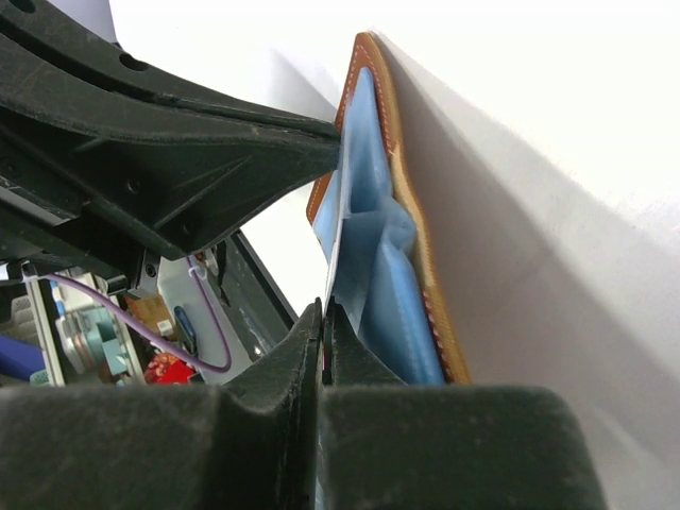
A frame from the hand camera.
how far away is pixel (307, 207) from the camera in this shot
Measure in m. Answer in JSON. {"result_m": 0.223}
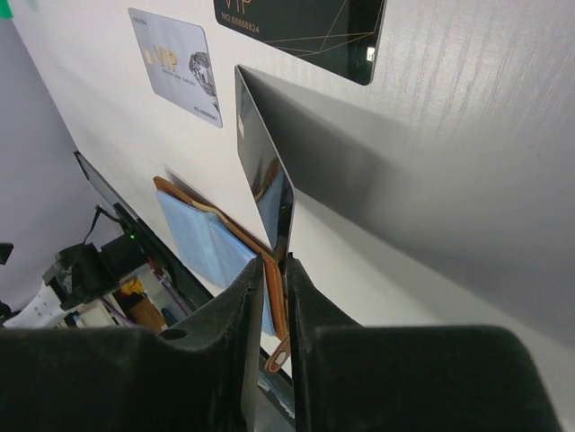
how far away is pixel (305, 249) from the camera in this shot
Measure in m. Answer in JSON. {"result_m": 0.202}
